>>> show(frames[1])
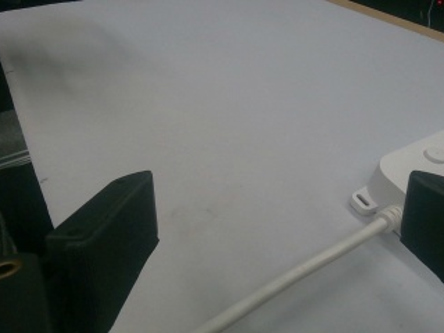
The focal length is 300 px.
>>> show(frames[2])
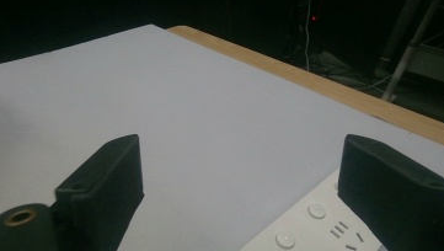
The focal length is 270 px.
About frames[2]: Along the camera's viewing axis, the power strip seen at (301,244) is 8.1 in out.
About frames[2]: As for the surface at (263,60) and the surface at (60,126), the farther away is the surface at (263,60).
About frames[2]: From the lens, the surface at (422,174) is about 2.8 in away.
